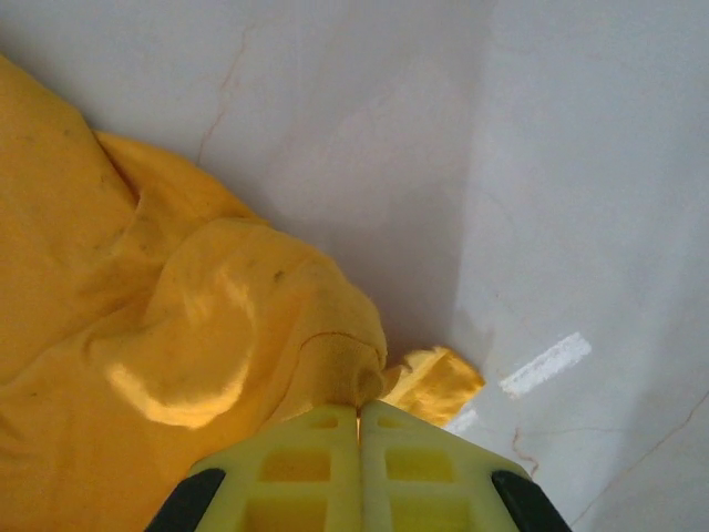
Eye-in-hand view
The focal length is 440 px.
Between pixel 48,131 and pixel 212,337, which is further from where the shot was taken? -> pixel 48,131
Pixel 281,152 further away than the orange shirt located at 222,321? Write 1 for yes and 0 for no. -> 1
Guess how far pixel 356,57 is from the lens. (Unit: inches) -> 8.2 inches
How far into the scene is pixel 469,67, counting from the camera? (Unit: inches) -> 8.0 inches
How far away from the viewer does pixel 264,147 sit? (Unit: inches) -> 8.7 inches
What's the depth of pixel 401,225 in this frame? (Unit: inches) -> 8.5 inches
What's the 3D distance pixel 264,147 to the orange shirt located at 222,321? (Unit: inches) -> 3.6 inches
